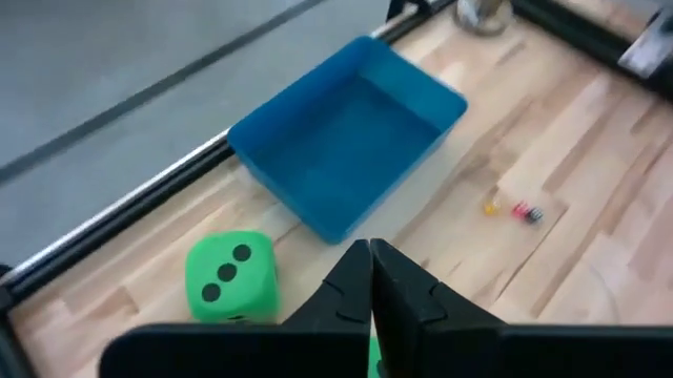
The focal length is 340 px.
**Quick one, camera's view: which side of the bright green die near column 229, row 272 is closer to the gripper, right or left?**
Right.

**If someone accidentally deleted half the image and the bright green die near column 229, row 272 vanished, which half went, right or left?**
Left.

